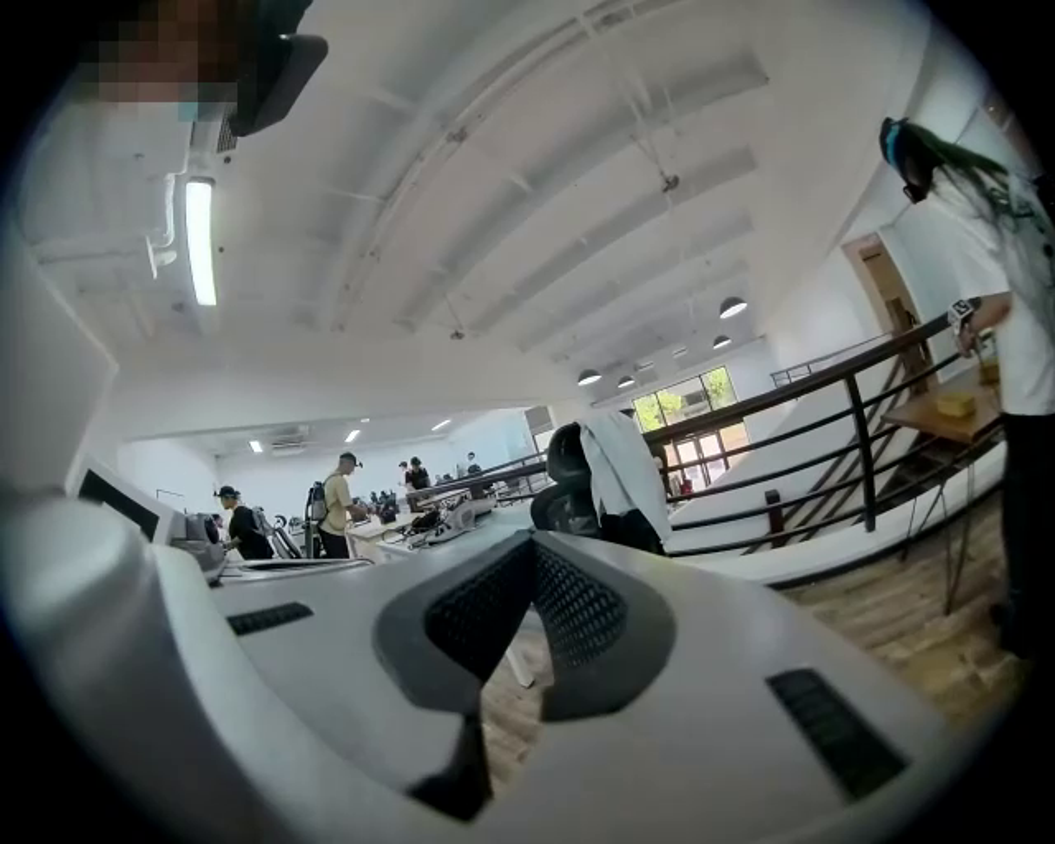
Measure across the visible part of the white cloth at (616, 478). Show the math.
Real span ≈ 17.6 cm
Edges: (591, 484), (656, 471)
Span in pixels = √((656 - 591)² + (484 - 471)²) = 66 px
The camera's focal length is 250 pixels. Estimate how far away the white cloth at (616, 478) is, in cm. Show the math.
Distance from the camera = focal length · real span / span in pixels = 250 · 17.6 / 66 = 66.7 cm
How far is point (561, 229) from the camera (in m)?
3.14
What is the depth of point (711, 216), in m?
2.90
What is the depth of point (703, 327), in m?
5.88
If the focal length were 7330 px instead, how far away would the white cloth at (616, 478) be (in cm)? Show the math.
Distance from the camera = focal length · real span / span in pixels = 7330 · 17.6 / 66 = 1954.7 cm
